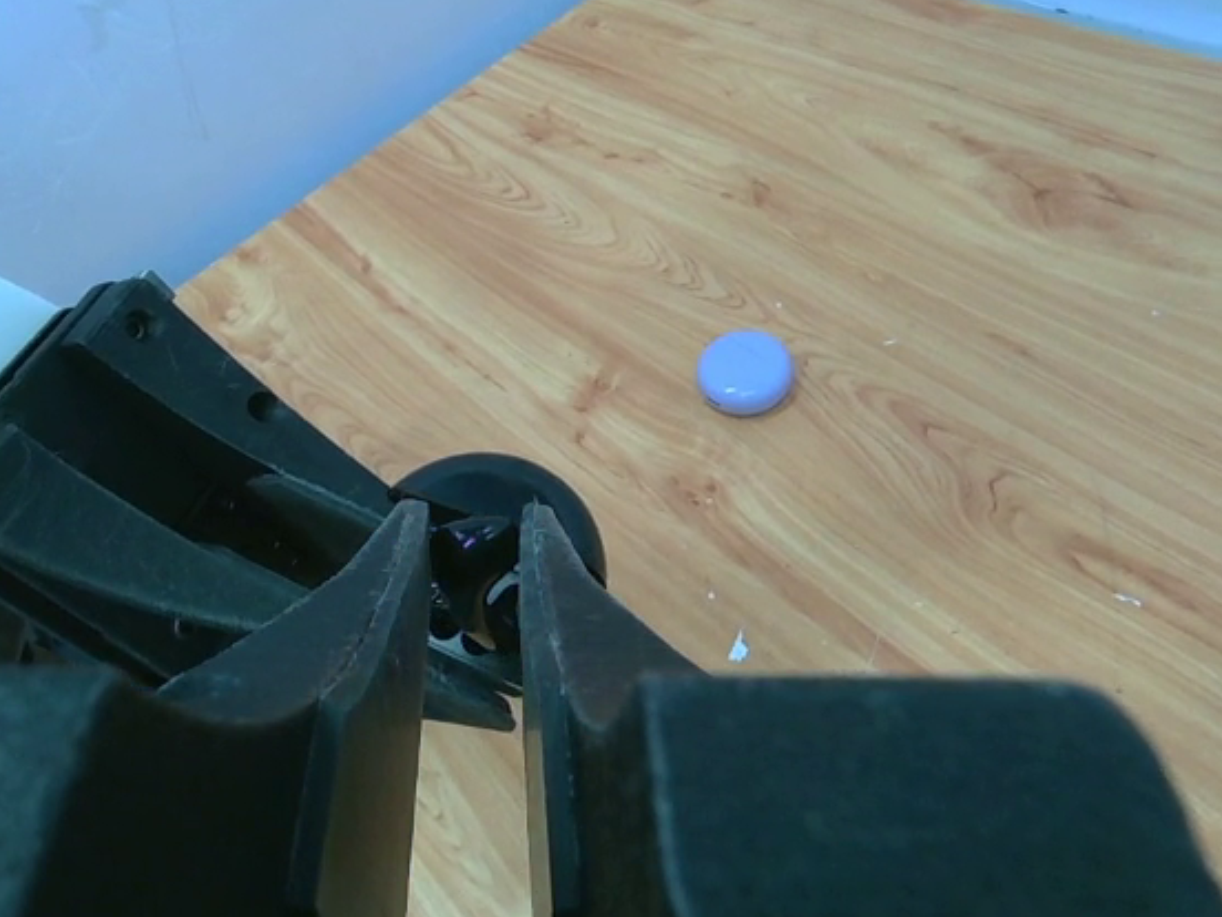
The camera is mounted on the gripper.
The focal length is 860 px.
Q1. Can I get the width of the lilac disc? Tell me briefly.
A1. 4.8 cm, roughly.

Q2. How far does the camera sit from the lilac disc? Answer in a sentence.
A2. I'd say 45.1 cm.

